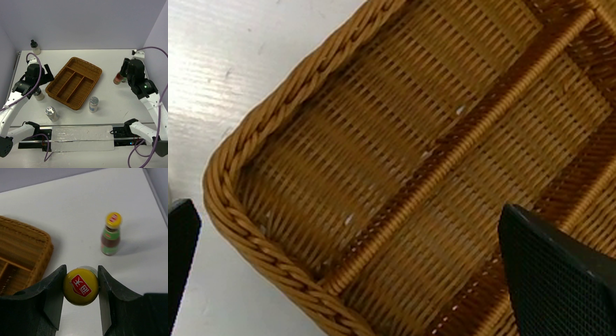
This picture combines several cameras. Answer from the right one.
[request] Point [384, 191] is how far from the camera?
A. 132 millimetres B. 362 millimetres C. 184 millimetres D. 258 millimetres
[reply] B
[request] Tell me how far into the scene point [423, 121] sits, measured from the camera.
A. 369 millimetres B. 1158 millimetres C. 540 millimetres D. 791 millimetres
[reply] A
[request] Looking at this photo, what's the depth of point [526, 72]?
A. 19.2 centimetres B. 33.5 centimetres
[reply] B
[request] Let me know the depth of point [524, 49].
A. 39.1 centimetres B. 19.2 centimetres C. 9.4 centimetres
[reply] A
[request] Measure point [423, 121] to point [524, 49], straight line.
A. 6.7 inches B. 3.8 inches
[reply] B
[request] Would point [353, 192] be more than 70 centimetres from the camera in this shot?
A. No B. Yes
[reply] A
